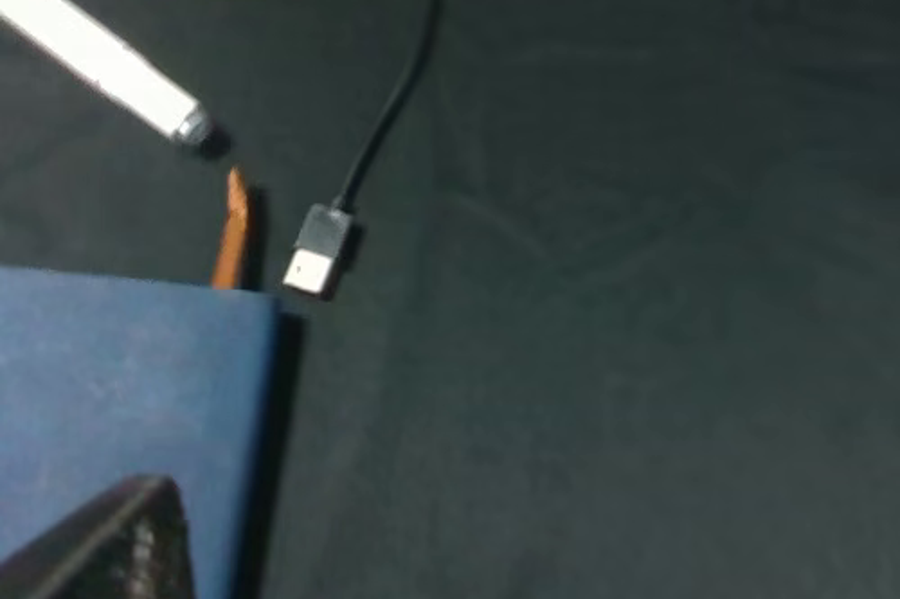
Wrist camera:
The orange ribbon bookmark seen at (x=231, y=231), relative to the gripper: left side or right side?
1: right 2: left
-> 2
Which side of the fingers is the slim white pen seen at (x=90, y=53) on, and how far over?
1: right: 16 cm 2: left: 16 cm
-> 2
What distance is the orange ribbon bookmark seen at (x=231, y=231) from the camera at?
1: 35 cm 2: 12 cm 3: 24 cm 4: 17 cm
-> 1
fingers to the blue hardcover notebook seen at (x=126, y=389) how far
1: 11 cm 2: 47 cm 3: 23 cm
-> 3
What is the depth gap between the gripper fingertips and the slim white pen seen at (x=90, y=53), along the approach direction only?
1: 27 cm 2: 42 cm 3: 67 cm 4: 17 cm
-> 1
